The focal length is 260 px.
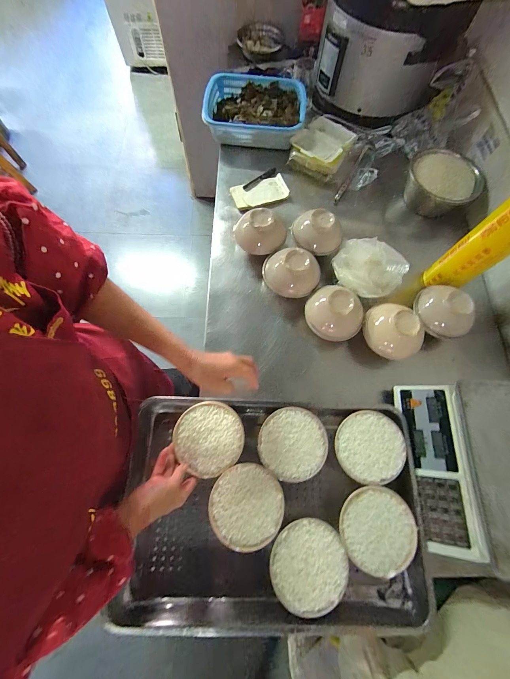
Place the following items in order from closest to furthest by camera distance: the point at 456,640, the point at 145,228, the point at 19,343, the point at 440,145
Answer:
1. the point at 19,343
2. the point at 456,640
3. the point at 440,145
4. the point at 145,228

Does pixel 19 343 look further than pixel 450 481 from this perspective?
No

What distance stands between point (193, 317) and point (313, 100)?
1.18 metres

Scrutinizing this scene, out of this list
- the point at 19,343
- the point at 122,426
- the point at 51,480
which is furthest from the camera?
the point at 122,426

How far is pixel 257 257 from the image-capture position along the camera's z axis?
727 mm

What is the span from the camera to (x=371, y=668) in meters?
0.51

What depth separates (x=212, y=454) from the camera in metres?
0.53

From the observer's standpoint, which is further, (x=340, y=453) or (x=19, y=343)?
(x=340, y=453)

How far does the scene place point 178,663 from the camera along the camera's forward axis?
1289mm

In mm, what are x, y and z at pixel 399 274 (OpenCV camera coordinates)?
(360, -163, 637)

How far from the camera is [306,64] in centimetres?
93.2

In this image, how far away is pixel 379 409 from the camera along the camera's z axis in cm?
57.6

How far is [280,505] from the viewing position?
1.661 feet

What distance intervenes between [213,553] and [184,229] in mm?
1926

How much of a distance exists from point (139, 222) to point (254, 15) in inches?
50.95

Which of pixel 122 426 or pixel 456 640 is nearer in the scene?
pixel 122 426

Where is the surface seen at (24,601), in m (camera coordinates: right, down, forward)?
(-0.176, 0.200, 0.195)

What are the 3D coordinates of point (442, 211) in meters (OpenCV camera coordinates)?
(0.591, -0.404, 0.806)

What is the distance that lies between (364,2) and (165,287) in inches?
57.53

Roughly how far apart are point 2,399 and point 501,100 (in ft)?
4.31

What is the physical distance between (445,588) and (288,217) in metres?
1.05

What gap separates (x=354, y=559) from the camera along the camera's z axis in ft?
1.60

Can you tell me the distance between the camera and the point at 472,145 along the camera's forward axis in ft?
2.71
